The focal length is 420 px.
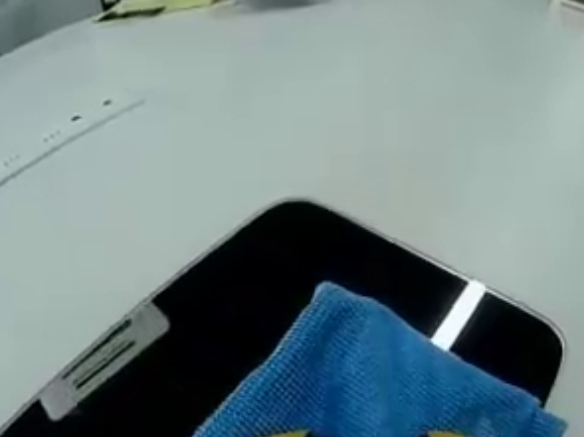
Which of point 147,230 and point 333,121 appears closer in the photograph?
point 147,230

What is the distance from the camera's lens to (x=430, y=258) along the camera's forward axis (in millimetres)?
190

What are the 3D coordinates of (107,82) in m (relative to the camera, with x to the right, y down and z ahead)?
(-0.211, -0.155, 0.425)

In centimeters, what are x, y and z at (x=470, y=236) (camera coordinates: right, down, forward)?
(9.4, 0.9, 20.9)

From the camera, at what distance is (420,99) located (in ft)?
1.109

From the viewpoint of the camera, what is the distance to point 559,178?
0.247 meters

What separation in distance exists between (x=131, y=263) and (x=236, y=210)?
2.58 inches

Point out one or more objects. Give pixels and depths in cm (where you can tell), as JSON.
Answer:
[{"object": "folded blue cloth", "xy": [381, 420], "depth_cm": 11.5}, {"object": "dark rectangular mirror", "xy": [123, 420]}, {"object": "round white table", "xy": [491, 145], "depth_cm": 28.1}]

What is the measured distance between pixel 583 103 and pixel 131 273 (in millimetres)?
439

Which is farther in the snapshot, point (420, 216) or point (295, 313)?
point (420, 216)

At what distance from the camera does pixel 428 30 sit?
1.707ft

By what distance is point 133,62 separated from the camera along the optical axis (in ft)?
1.540

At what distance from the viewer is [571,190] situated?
23.7cm

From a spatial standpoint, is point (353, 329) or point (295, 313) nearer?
point (353, 329)

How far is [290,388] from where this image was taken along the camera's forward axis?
0.407 ft

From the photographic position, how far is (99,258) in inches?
8.38

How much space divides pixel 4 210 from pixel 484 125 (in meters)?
0.373
